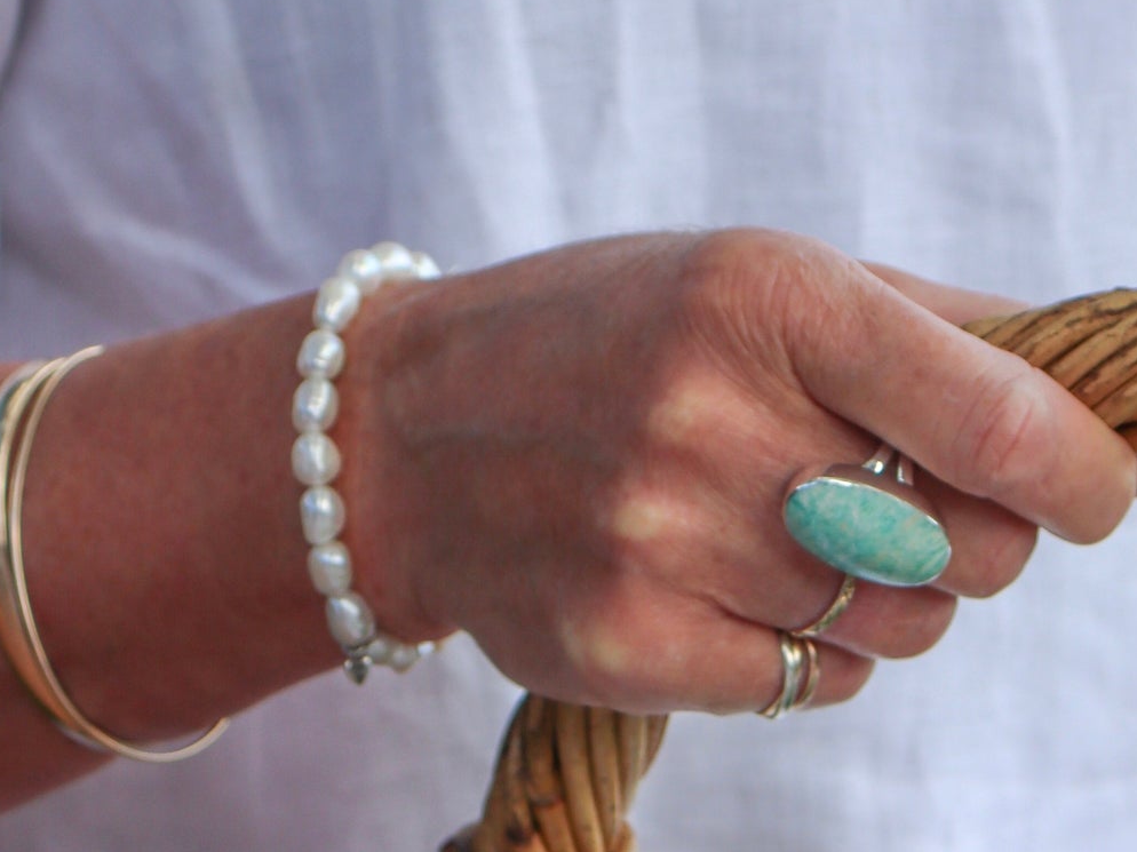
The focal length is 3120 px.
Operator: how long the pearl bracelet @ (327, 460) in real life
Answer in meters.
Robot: 0.073 m
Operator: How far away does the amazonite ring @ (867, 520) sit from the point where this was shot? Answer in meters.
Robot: 0.479 m
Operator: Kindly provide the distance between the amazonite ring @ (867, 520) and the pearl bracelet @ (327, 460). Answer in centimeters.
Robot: 10.4 cm
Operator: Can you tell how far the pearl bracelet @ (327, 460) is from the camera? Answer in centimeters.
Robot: 53.0 cm
